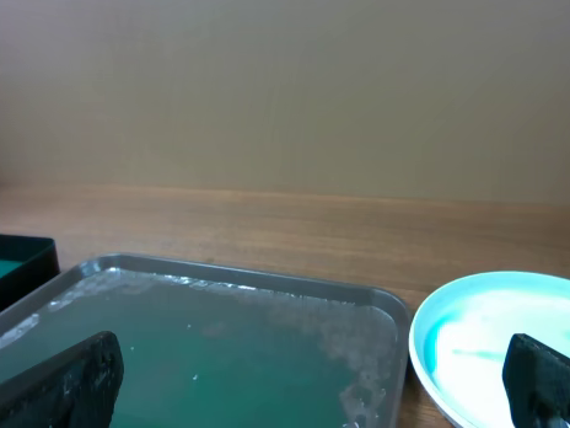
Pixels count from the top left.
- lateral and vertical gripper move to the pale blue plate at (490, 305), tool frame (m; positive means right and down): (0.161, 0.164)
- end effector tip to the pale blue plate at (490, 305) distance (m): 0.320
